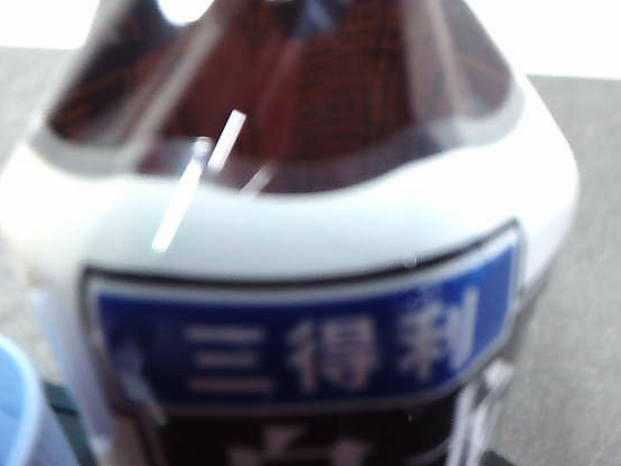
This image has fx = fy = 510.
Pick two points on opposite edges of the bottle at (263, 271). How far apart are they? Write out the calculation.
Actual size: about 32.7 cm
Endpoints: (23, 271), (546, 271)
Apparent size = 546 - 23 = 523 px
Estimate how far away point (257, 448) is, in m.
0.075
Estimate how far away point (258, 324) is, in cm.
11.1
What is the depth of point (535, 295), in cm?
29.1
